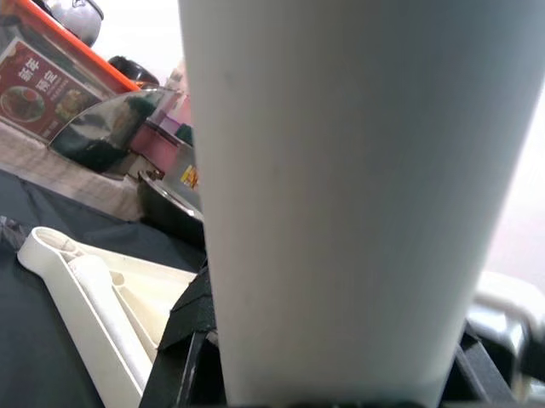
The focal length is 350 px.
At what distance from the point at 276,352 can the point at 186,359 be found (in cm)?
2.0

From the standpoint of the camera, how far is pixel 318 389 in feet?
0.201

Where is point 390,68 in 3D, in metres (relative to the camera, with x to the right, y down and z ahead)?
(0.014, -0.017, 0.044)

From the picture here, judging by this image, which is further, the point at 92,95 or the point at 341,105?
the point at 92,95

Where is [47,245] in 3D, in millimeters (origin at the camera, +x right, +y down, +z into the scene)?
(-273, 47, 413)

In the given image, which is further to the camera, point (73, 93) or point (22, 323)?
point (73, 93)

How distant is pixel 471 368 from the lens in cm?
6.9

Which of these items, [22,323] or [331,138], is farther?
[22,323]

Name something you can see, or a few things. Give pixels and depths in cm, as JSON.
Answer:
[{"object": "leg", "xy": [341, 195], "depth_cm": 4.9}]

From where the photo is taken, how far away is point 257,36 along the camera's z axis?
0.046 m

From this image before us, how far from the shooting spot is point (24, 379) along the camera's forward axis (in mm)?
265

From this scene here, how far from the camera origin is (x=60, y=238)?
0.432 meters

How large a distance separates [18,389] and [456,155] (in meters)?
0.328

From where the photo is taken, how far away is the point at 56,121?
2.826ft

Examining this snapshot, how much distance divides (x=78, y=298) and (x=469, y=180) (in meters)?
0.398

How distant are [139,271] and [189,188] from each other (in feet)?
1.470

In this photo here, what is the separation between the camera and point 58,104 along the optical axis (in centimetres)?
85.1

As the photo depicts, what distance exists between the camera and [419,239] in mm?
51
